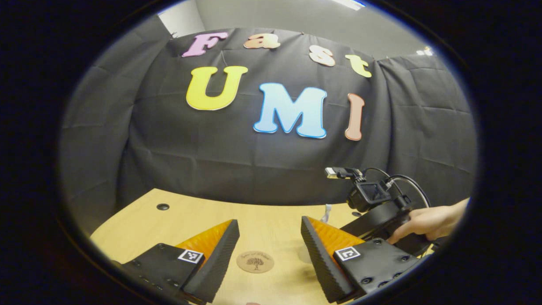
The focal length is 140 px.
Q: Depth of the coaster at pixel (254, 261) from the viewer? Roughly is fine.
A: 29 cm
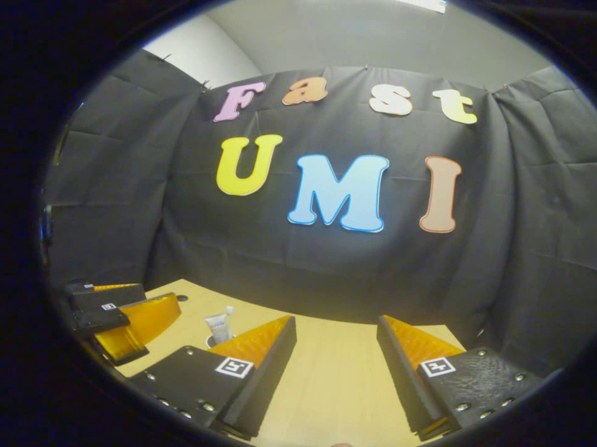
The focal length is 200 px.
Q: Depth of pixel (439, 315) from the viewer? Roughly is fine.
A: 59 cm
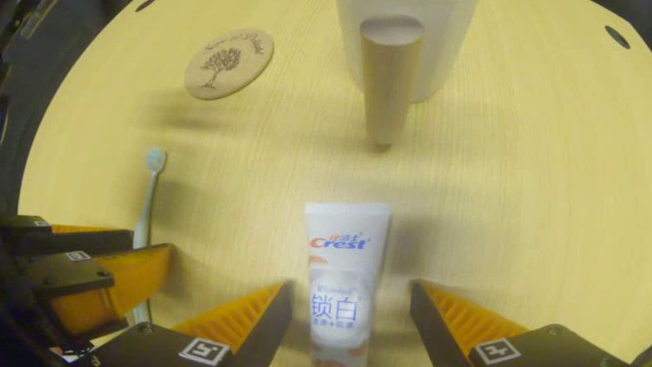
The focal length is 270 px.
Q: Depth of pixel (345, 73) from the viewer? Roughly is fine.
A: 20 cm
